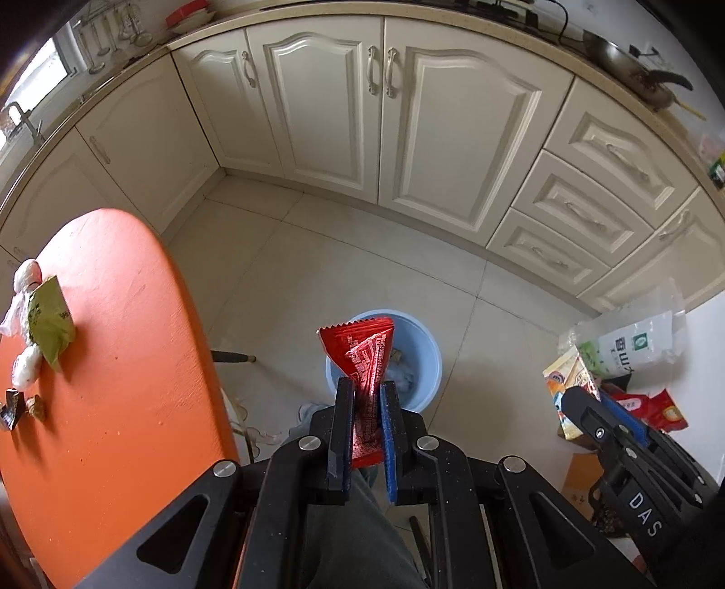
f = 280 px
camera depth of the red snack wrapper located at (365, 358) - 13.2 cm
range delta the light blue trash bin located at (428, 349) minus the orange table located at (123, 363) - 48.1 cm
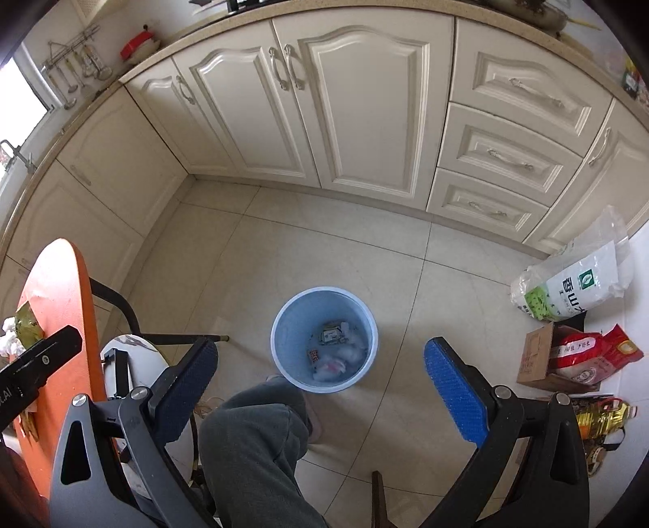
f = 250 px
camera depth of pixel (216, 152) - 92.5 cm
range delta pixel (141, 235) minus pixel (480, 368) - 36.0 cm
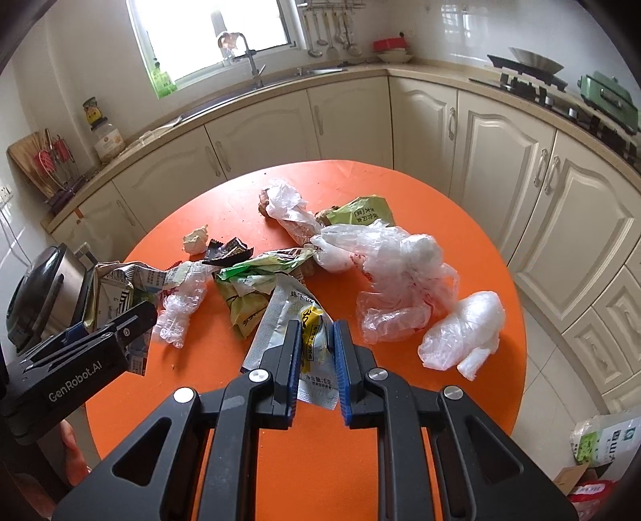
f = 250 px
camera depth of pixel (453, 215) - 26.1 cm
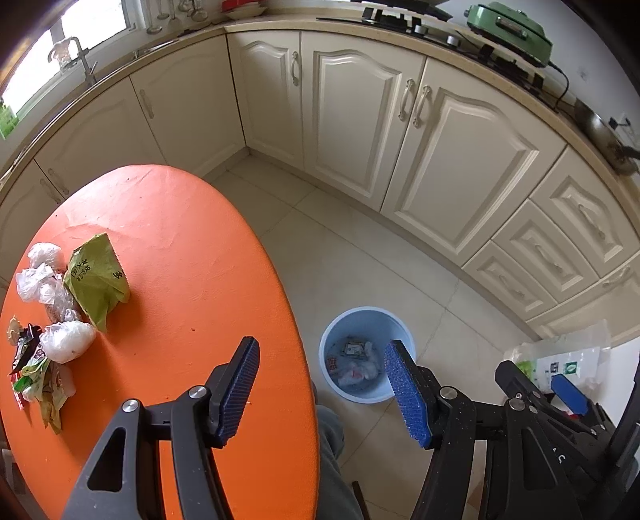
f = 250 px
camera depth of pixel (452, 435) - 5.4 cm
